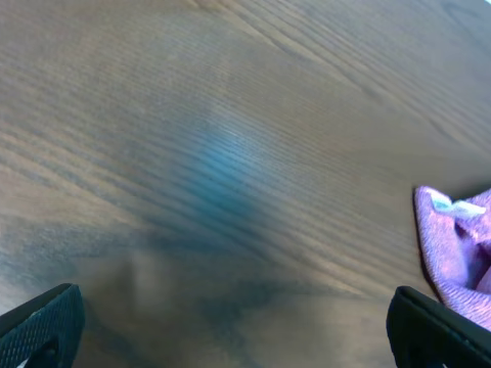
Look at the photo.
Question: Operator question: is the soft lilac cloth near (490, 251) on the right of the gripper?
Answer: yes

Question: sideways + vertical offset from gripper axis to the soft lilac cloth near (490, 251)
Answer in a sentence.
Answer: Go 20.6 cm to the right and 9.1 cm down.

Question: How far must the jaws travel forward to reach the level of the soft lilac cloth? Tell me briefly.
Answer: About 14.1 cm.

